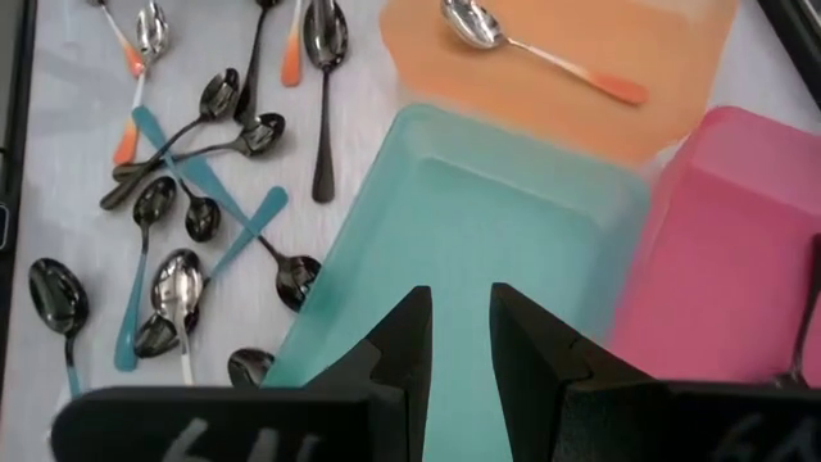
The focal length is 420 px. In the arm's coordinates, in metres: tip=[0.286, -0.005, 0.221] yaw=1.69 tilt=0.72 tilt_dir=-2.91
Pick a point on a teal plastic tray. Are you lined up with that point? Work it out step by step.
Teal plastic tray: pixel (485, 209)
Where the gripper would land, going straight down: (457, 358)
Offset right in the image ~ 0.027 m
Offset up in the image ~ 0.120 m
Image right, in the arm's axes = (cos(yaw), sin(yaw)) = (cos(1.69), sin(1.69)) = (-0.119, 0.993)
Image up, in the arm's axes = (-sin(yaw), cos(yaw)) = (-0.993, -0.119)
Move = offset right * image right + offset up * image up = 0.027 * (-0.119, 0.993) + 0.120 * (-0.993, -0.119) = (-0.122, 0.013) m
Goal = tip + move = (0.286, -0.005) + (-0.122, 0.013) = (0.164, 0.008) m
Distance to move = sqrt((-0.122)**2 + 0.013**2) = 0.123 m
Lined up (within 0.02 m)? 0.123 >= 0.02, so no
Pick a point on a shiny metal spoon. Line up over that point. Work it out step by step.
Shiny metal spoon: pixel (249, 361)
Where the gripper would land, going straight down: (457, 358)
Offset right in the image ~ -0.153 m
Offset up in the image ~ -0.004 m
Image right, in the arm's axes = (cos(yaw), sin(yaw)) = (cos(1.69), sin(1.69)) = (-0.119, 0.993)
Image up, in the arm's axes = (-sin(yaw), cos(yaw)) = (-0.993, -0.119)
Move = offset right * image right + offset up * image up = -0.153 * (-0.119, 0.993) + (-0.004) * (-0.993, -0.119) = (0.022, -0.151) m
Goal = tip + move = (0.286, -0.005) + (0.022, -0.151) = (0.308, -0.156) m
Distance to move = sqrt(0.022**2 + (-0.151)**2) = 0.153 m
Lined up before the move (within 0.02 m)? 0.153 >= 0.02, so no
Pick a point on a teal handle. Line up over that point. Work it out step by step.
Teal handle: pixel (123, 353)
Where the gripper would land, going straight down: (457, 358)
Offset right in the image ~ -0.270 m
Offset up in the image ~ 0.003 m
Image right, in the arm's axes = (cos(yaw), sin(yaw)) = (cos(1.69), sin(1.69)) = (-0.119, 0.993)
Image up, in the arm's axes = (-sin(yaw), cos(yaw)) = (-0.993, -0.119)
Move = offset right * image right + offset up * image up = -0.270 * (-0.119, 0.993) + 0.003 * (-0.993, -0.119) = (0.029, -0.268) m
Goal = tip + move = (0.286, -0.005) + (0.029, -0.268) = (0.315, -0.273) m
Distance to move = sqrt(0.029**2 + (-0.268)**2) = 0.270 m
Lined up before the move (within 0.02 m)? 0.270 >= 0.02, so no
